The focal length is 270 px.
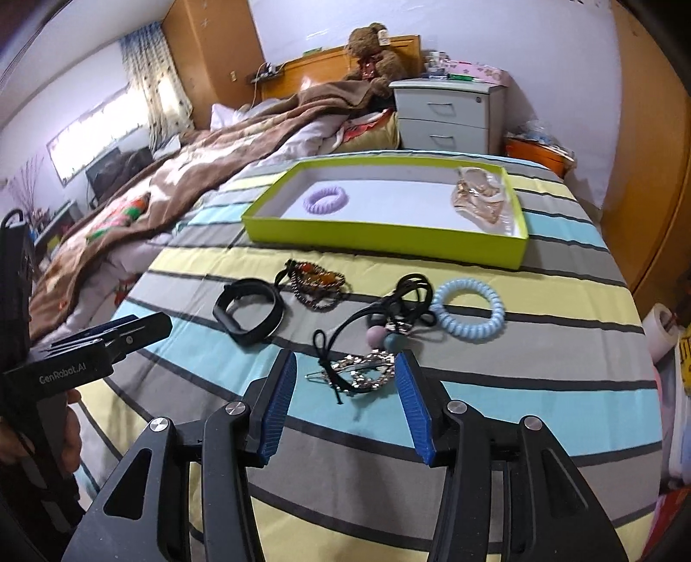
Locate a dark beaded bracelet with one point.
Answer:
(318, 283)

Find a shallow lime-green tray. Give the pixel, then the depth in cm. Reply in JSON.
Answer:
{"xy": [388, 241], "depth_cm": 21.8}

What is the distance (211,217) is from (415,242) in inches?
12.44

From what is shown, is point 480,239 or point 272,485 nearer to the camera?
point 272,485

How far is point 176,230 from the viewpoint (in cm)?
53.6

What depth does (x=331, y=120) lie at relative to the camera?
85.2 cm

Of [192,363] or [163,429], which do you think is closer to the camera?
[163,429]

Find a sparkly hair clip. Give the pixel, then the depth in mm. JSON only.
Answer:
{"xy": [367, 372], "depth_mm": 161}

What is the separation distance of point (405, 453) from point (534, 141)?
1328mm

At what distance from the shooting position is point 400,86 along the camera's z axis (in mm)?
797

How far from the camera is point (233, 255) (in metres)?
0.276

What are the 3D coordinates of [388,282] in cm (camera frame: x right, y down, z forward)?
(3.6, -0.6, 21.0)

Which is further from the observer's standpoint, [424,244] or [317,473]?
[424,244]

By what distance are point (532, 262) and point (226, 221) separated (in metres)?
0.374

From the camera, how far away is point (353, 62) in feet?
3.842

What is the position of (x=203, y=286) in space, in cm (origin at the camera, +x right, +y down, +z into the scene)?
(-14.7, -0.4, 25.2)

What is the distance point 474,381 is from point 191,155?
1.590 meters

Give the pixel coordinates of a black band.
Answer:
[248,314]

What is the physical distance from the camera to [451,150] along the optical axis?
2.921 feet

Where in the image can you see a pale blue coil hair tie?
[468,315]

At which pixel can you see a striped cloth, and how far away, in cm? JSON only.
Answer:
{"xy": [540, 311], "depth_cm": 16.0}

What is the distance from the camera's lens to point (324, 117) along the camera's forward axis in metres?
0.838

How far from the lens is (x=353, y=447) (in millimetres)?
131
